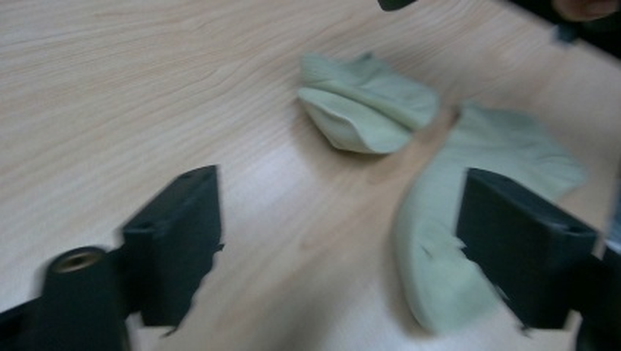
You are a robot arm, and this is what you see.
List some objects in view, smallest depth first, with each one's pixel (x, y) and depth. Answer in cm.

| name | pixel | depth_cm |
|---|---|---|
| light green cloth | [445, 291] | 15.1 |
| light green cloth | [361, 104] | 19.8 |

